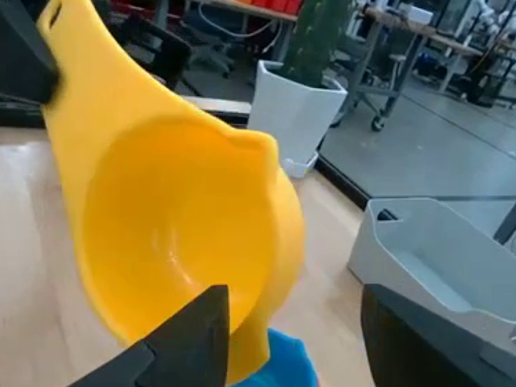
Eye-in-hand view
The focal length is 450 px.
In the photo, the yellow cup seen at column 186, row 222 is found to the left of the gripper.
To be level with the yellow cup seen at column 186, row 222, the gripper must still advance 3.5 cm.
